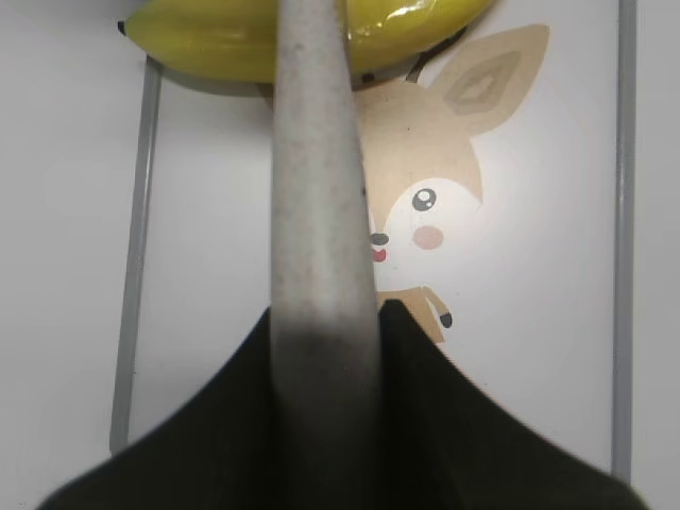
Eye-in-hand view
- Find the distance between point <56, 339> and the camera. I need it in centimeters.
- 24.5 cm from the camera.
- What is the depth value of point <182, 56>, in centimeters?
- Maybe 22.1 cm.
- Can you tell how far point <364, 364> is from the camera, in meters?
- Around 0.089 m.
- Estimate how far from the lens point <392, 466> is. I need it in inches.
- Somewhere near 3.5 in.
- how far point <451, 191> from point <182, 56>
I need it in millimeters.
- approx 129 mm
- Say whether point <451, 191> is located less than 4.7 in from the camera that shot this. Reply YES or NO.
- NO
